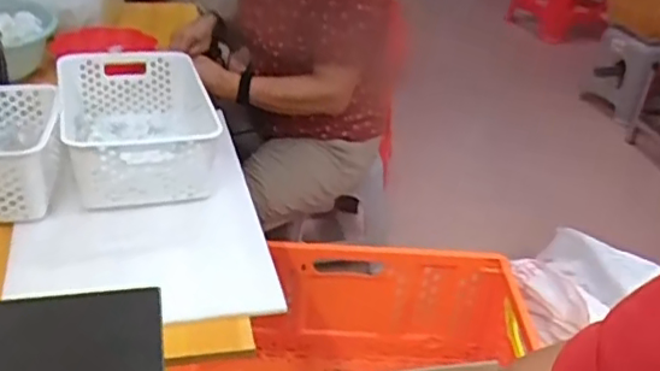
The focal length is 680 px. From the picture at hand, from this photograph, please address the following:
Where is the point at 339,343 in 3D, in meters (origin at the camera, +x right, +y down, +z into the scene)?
(0.019, 0.331, 1.416)

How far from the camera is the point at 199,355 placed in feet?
2.472

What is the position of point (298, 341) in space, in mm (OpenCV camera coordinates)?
(-66, 325, 1409)

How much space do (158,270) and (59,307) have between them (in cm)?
46.5

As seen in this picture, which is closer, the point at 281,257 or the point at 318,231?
the point at 281,257

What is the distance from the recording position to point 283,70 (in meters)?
1.389

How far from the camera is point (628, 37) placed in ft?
7.507

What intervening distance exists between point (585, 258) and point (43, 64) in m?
1.185

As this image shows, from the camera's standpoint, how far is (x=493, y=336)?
1424 millimetres

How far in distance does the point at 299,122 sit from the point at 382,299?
40.3cm

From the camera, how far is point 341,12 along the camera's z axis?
4.106 ft

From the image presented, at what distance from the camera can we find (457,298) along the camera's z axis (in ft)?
4.433

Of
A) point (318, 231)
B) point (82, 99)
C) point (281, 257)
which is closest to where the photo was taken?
point (82, 99)

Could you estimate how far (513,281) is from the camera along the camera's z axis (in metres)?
1.337

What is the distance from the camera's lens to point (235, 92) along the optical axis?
4.384 ft

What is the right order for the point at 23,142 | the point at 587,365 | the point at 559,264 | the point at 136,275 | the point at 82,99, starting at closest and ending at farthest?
the point at 587,365
the point at 136,275
the point at 23,142
the point at 82,99
the point at 559,264

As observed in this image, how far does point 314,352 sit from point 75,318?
104.4 centimetres

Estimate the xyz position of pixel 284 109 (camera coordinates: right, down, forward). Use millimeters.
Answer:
(-91, -154, 1364)

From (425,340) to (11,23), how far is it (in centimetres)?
103.0

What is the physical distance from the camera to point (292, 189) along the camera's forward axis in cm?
146.9

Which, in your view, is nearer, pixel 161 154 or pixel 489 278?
pixel 161 154

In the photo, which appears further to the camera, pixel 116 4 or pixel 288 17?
pixel 116 4

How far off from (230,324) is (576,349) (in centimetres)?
54.0
